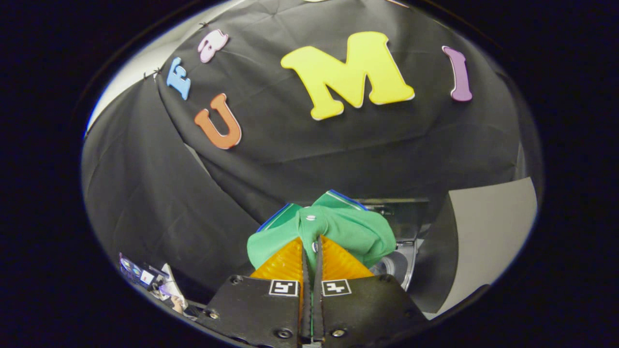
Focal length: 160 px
Give me the direct distance from the spot at (436, 143) to the green garment at pixel (348, 227). [meters]
=> 0.590 m.
depth of the green garment at pixel (348, 227)
[meters]
=> 0.139 m.
the depth at the spot at (254, 99)? [meters]
=> 0.505 m.
Compare the spot at (199, 142) with the spot at (279, 78): which one is closer to the camera?
=> The spot at (279, 78).
The spot at (411, 141) — depth? [meters]
=> 0.491 m.
How far away does the spot at (400, 248) sit from the point where this was shot? [meters]
=> 0.374 m.
What's the z-distance of the spot at (436, 143) from the camera? [meters]
=> 0.459 m.
I'm wondering how far the spot at (279, 78) is from the spot at (199, 142). [meters]
=> 0.598 m.
